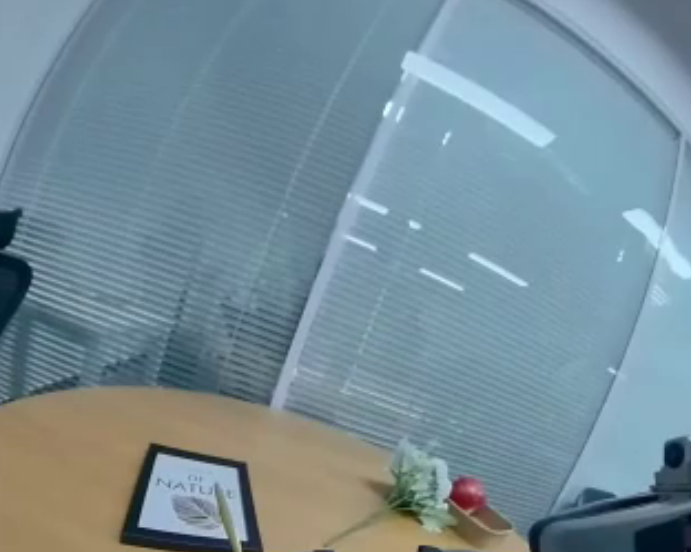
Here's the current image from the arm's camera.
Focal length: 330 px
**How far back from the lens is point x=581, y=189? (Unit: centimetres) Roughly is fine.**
101 centimetres

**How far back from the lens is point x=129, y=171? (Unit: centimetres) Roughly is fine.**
90 centimetres

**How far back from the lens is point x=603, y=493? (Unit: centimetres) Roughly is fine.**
87 centimetres

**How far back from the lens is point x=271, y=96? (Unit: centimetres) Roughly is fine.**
95 centimetres

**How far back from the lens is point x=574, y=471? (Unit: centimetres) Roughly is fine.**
90 centimetres

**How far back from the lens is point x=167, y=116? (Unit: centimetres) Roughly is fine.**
92 centimetres

